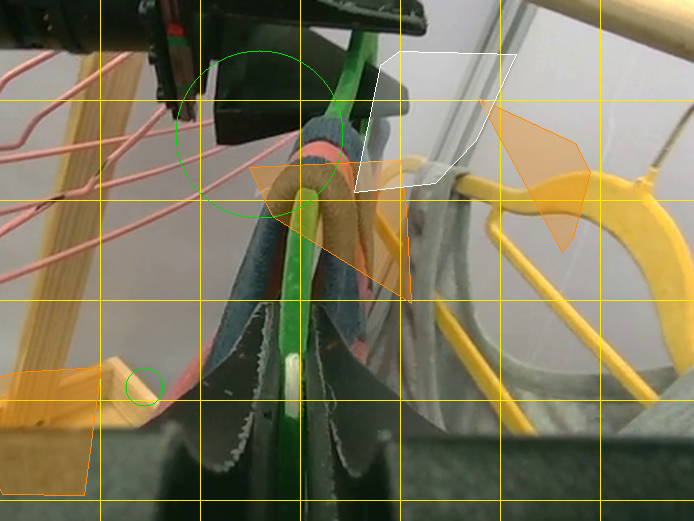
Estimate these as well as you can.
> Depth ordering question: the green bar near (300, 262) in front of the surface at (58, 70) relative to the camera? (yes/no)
Yes
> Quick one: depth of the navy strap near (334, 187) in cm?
The navy strap near (334, 187) sits about 15.0 centimetres away.
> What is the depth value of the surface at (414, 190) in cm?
Its depth is about 39.2 centimetres.
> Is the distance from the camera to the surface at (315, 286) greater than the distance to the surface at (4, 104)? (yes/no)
No
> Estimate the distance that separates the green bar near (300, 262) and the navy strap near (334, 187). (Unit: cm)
Close to 2.4 centimetres.
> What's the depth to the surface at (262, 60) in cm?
It's roughly 26.3 centimetres from the lens.
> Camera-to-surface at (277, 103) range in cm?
Somewhere near 25.6 centimetres.
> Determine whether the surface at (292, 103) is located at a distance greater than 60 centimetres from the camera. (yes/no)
No
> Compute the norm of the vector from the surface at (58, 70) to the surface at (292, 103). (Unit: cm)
I'd say 40.0 centimetres.
